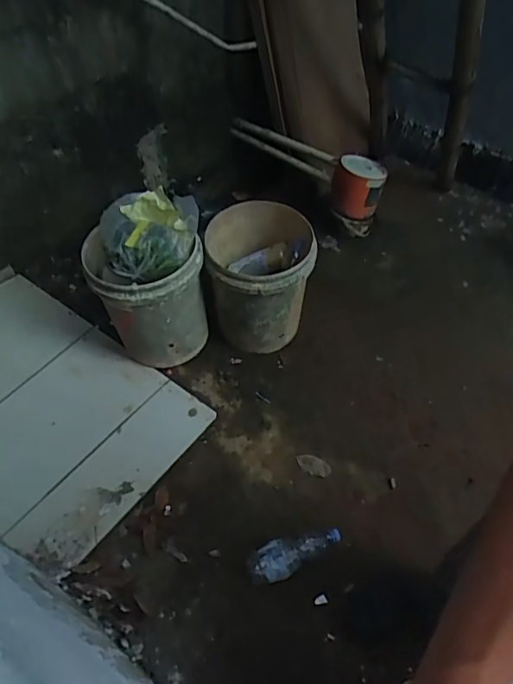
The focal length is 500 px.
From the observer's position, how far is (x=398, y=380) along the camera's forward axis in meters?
1.631

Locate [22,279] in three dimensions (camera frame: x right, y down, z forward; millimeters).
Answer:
(-866, -232, 1857)

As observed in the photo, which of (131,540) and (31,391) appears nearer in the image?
(131,540)

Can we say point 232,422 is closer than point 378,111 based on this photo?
Yes

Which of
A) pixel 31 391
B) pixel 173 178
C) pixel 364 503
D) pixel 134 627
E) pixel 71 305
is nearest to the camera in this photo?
pixel 134 627

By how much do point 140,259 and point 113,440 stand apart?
542 mm

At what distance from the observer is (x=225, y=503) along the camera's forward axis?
1358mm

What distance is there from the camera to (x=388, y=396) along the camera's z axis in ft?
5.122

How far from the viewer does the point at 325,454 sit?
4.731 ft

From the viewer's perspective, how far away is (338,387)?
62.12 inches

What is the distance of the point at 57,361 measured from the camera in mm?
1595

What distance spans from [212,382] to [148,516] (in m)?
0.453

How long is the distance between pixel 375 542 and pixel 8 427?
3.541 feet

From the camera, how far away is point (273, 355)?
1.669 metres

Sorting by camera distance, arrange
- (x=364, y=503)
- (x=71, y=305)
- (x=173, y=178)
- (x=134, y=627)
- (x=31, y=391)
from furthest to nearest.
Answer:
(x=173, y=178)
(x=71, y=305)
(x=31, y=391)
(x=364, y=503)
(x=134, y=627)

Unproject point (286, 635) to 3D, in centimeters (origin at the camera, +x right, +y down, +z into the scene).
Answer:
(7.0, 68.5, 117.1)

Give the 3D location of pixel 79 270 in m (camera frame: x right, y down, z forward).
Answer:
(-0.659, -0.265, 1.861)

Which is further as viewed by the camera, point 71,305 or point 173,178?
point 173,178

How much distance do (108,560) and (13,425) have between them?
1.675 ft

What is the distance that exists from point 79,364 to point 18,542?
54.3 cm

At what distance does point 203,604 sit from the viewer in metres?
1.204

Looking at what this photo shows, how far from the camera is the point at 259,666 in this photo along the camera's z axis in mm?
1134

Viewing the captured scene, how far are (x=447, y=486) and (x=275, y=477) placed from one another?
1.545 ft
